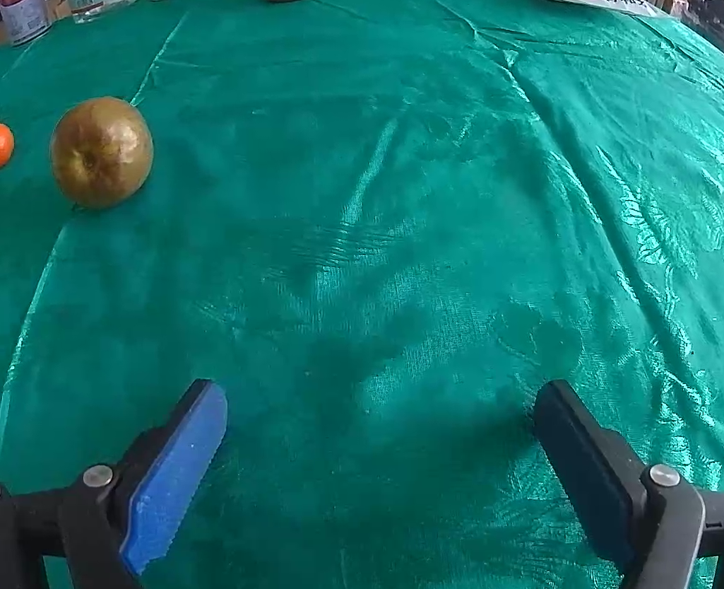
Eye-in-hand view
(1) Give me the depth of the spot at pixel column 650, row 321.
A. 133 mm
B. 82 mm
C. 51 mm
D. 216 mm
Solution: A
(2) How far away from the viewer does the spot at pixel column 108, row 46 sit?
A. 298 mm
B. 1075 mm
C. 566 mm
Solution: A
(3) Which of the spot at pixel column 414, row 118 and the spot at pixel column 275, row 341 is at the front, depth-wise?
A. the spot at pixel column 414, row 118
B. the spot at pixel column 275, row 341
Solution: B
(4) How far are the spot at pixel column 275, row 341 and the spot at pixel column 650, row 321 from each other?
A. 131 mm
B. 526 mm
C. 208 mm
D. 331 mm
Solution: A
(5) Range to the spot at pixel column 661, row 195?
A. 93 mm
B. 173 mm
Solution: B
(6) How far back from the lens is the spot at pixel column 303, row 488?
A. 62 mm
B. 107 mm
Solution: B
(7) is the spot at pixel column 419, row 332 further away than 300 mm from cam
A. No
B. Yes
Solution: A
